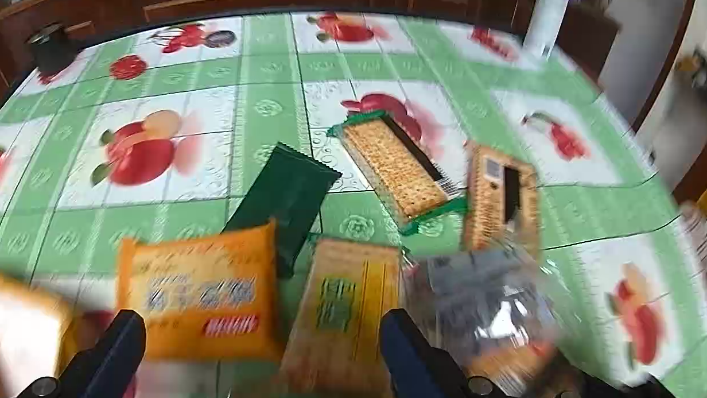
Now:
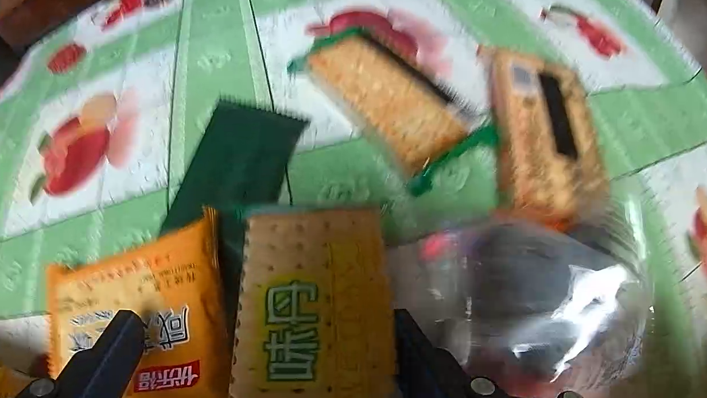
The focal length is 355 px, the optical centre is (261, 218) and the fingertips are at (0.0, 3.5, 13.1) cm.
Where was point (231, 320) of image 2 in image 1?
[281, 295]
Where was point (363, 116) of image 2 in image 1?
[379, 178]
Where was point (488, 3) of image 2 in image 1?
[482, 106]
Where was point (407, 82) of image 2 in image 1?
[413, 159]
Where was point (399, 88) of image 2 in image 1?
[407, 162]
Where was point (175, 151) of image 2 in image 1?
[234, 172]
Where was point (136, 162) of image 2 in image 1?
[199, 174]
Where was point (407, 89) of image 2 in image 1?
[412, 164]
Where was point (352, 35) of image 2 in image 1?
[378, 117]
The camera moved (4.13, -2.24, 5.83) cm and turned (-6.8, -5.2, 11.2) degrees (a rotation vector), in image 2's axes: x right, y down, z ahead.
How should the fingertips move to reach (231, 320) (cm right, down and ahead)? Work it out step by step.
In image 1: (281, 295)
Lens distortion: small
With the camera's turn undone = (281, 295) rotated by (6.8, 5.2, -11.2) degrees = (323, 244)
Shift in x = 323 - 231 = 92 px
Pixels from centre = 323 - 261 = 62 px
Depth = (focal length * move right - pixels from centre * move ahead) / shift = (355 * 4.13 - 62 * 5.83) / 92 = (1466.15 - 361.46) / 92 = 1104.69 / 92 = 12.0 cm
Right of the camera = (x - centre x) * depth / focal length = (231 - 261) * 12.0 / 355 = -1.0 cm
Down from the camera = (y - centre y) * depth / focal length = (320 - 218) * 12.0 / 355 = 3.4 cm
Offset = (right, down, depth) - fingertips = (-1.0, 3.4, 12.0) - (0.0, 3.5, 13.1) = (-1.0, -0.1, -1.1) cm
Between the fingers? yes
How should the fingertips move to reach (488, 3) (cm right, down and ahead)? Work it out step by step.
In image 1: (482, 106)
Lens distortion: too large to triangulate
Depth ~ 18.6 cm
Right of the camera ~ 16.8 cm
Down from the camera ~ -15.9 cm
Offset = (right, down, depth) - fingertips = (16.8, -15.9, 18.6) - (0.0, 3.5, 13.1) = (16.8, -19.4, 5.5) cm
Between the fingers? no
